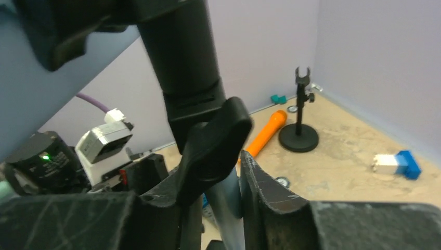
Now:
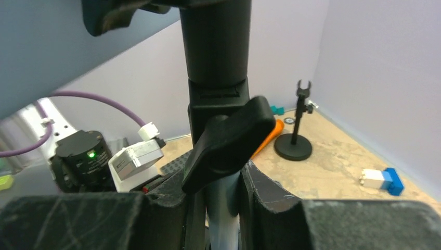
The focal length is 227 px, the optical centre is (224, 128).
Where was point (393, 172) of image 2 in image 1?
[408, 155]
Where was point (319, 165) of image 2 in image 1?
[327, 155]
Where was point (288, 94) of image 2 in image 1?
[289, 81]
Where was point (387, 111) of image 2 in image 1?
[396, 88]
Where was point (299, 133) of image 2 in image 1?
[303, 122]
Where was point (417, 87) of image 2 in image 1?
[428, 60]
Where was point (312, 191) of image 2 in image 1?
[322, 184]
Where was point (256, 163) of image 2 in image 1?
[260, 160]
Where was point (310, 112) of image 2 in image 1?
[312, 100]
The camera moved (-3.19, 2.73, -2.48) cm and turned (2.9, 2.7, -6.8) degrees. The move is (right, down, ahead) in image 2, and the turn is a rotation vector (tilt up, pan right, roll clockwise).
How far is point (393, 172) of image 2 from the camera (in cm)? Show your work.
In image 1: (408, 155)
Lens distortion: small
Corrected for the turn = (408, 155) rotated by (-2.9, -2.7, 6.8) degrees = (388, 186)
Parallax in y = 186 - 172 = 14 px
Pixels from centre = 186 - 128 = 58 px
Depth = (focal length × move down - pixels from centre × move ahead) / parallax = (227 × 2.73 - 58 × (-2.48)) / 14 = (619.71 - (-143.84)) / 14 = 763.55 / 14 = 54.5 cm
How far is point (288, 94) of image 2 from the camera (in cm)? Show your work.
In image 1: (289, 81)
Lens distortion: small
Corrected for the turn = (289, 81) rotated by (-2.9, -2.7, 6.8) degrees = (281, 101)
Parallax in x = 281 - 288 = -7 px, too small to triangulate
Estimated depth ≈ 90.1 cm
